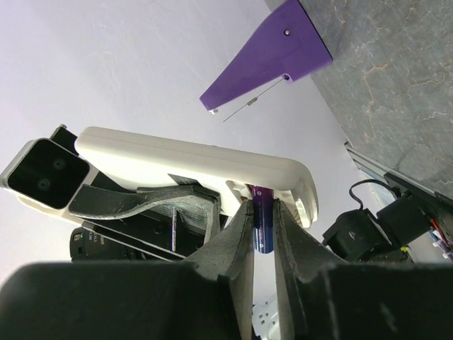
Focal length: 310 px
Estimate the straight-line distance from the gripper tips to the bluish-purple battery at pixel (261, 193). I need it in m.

0.017 m.

